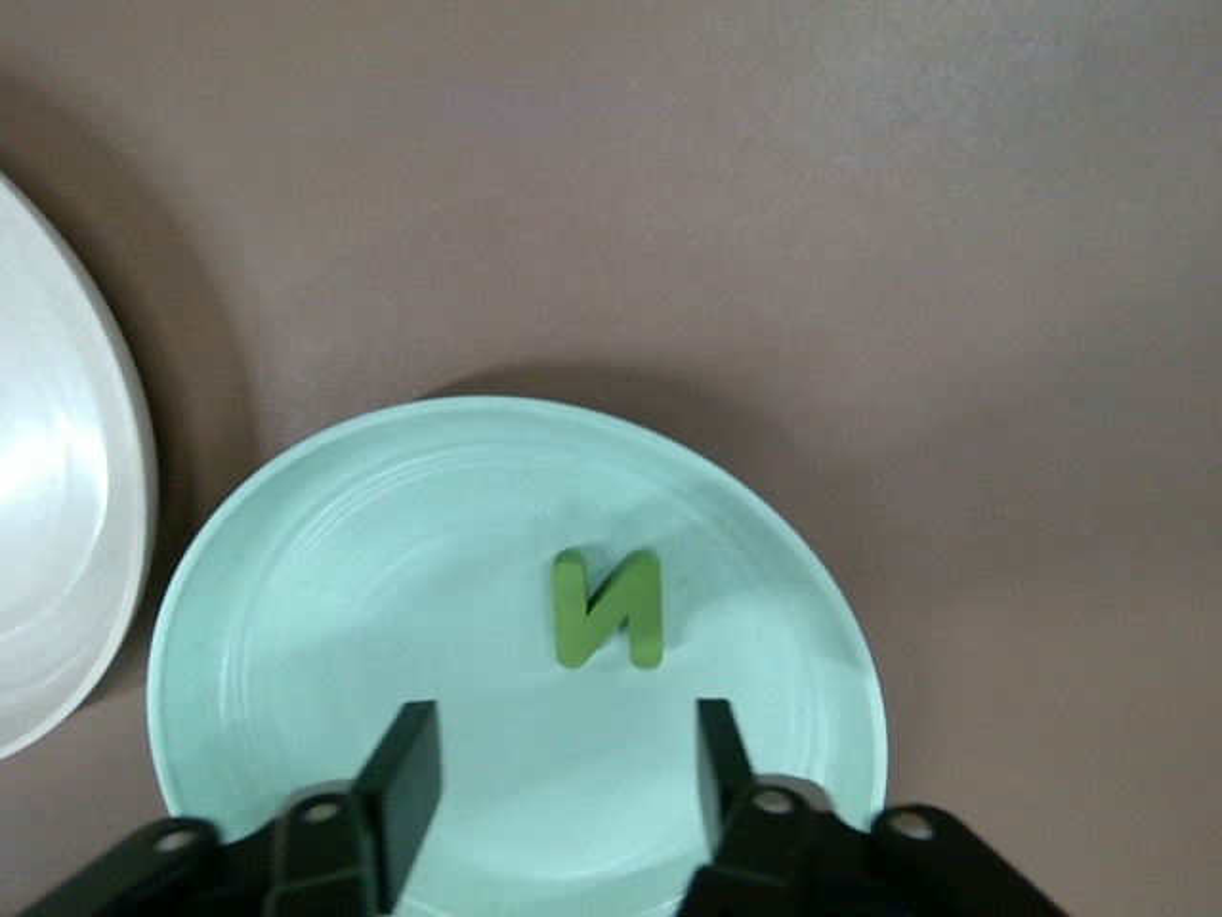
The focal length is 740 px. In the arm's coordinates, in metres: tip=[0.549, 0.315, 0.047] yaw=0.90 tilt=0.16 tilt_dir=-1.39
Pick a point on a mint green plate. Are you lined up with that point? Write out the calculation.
Mint green plate: pixel (344, 575)
Where the gripper would land: (588, 646)
Gap right in the picture ≈ -0.072 m
Gap up in the picture ≈ 0.015 m
Picture right, in the arm's axes = (cos(yaw), sin(yaw)) = (cos(0.90), sin(0.90)) = (0.622, 0.783)
Picture up, in the arm's axes = (-sin(yaw), cos(yaw)) = (-0.783, 0.622)
Move = gap right × picture right + gap up × picture up = -0.072 × (0.622, 0.783) + 0.015 × (-0.783, 0.622) = (-0.057, -0.047) m
Goal = tip + move = (0.549, 0.315) + (-0.057, -0.047) = (0.492, 0.268) m
Distance to move = √((-0.057)² + (-0.047)²) = 0.074 m
Lined up (within 0.02 m)? 0.074 ≥ 0.02, so no
